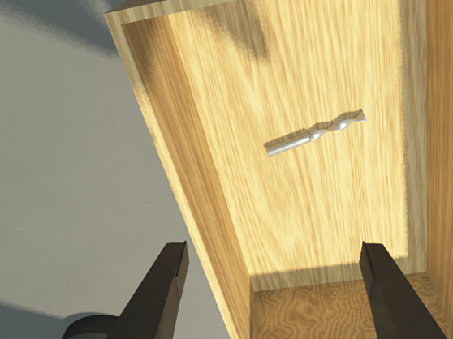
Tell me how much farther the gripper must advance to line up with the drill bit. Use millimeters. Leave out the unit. 99
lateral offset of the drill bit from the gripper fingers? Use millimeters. right by 24
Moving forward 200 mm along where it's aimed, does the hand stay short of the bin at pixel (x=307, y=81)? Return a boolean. false
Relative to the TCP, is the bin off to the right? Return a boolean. true
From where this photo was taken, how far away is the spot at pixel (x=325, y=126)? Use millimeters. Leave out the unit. 237
